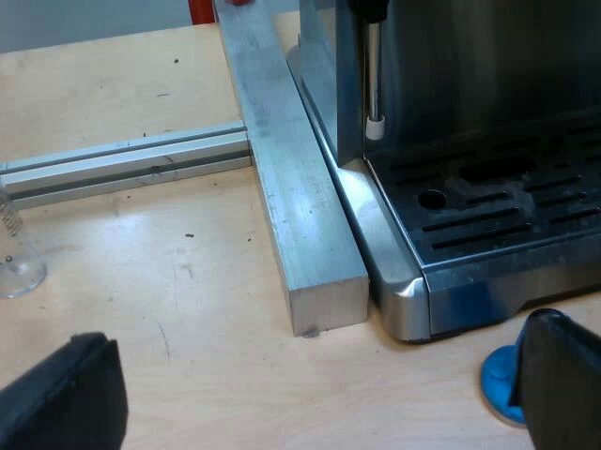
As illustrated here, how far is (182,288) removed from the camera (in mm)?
413

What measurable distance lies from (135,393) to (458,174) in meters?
0.26

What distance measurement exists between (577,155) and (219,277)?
0.27 meters

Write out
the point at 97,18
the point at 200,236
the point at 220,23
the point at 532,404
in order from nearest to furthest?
the point at 532,404
the point at 200,236
the point at 220,23
the point at 97,18

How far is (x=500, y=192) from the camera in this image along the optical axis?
38.3 centimetres

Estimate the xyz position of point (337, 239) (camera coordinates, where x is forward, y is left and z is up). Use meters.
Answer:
(0.369, -0.019, 0.000)

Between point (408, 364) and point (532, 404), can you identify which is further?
point (408, 364)

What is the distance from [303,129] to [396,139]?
79 millimetres

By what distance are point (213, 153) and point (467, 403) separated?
0.28 metres

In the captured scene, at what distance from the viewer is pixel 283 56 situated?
0.52 m

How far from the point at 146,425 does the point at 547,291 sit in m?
0.26

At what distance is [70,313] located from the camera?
0.40 metres

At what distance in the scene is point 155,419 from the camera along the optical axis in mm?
345

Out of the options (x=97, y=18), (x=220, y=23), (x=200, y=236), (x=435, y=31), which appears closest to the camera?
(x=435, y=31)

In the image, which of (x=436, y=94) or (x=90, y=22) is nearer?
(x=436, y=94)

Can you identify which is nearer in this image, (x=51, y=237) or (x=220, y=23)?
(x=51, y=237)

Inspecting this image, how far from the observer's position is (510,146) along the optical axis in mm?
415

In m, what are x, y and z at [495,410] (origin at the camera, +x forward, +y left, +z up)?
(0.338, -0.110, -0.101)

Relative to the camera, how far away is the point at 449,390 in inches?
13.72

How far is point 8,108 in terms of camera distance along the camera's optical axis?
579mm

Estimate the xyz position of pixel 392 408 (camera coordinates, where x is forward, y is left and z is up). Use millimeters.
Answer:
(343, -51, -101)

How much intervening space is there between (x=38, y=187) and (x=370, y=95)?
11.08 inches

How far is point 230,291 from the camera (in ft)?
1.34
